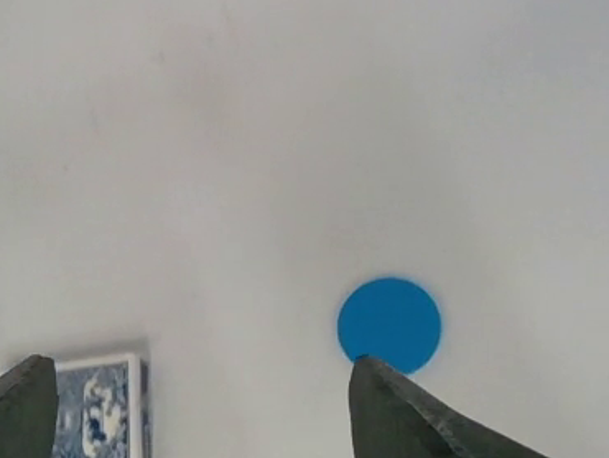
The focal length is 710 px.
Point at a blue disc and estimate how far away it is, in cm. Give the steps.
Location: (390, 318)
Endpoints: (341, 310), (440, 335)
Span in pixels = sqrt((440 - 341)^2 + (335 - 310)^2) = 102 px
Real span: about 4.9 cm
Depth = focal length * real span / span in pixels = 710 * 4.9 / 102 = 34.1 cm
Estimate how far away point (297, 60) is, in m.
0.424
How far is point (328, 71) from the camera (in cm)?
41.3
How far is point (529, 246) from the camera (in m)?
0.341
